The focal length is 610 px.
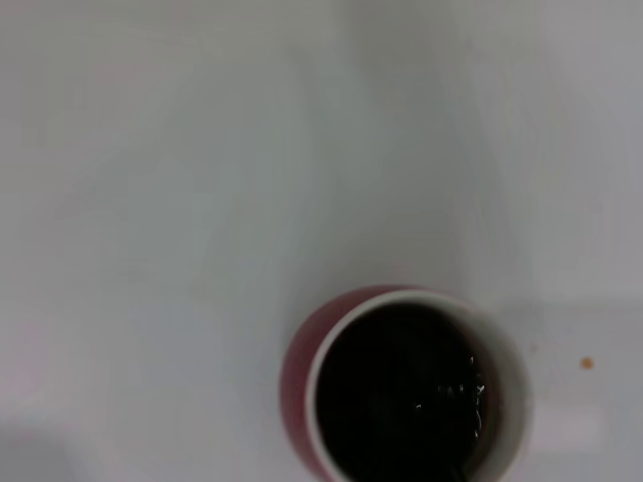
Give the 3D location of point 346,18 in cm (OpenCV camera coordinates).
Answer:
(0.9, -11.6, 31.8)

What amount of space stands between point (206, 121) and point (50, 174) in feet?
0.250

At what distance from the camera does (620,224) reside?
0.317m

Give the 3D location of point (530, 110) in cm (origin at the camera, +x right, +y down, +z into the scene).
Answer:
(10.6, -6.9, 32.1)

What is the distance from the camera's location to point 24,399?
0.269m

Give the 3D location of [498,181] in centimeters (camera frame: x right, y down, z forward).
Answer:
(8.7, -3.1, 31.2)

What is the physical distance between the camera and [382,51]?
1.041 ft

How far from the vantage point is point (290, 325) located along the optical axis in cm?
28.8

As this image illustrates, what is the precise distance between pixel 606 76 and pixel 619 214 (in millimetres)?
76

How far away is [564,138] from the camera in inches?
12.64

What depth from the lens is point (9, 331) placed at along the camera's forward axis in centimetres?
27.3

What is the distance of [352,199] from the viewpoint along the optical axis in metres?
0.302

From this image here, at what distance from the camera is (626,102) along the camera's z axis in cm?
32.9

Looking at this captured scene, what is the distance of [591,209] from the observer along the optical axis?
12.44 inches

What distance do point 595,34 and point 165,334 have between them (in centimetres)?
27.5

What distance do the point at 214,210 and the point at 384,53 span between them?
120mm

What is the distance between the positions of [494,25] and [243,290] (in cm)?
19.4

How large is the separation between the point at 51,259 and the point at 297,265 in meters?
0.112
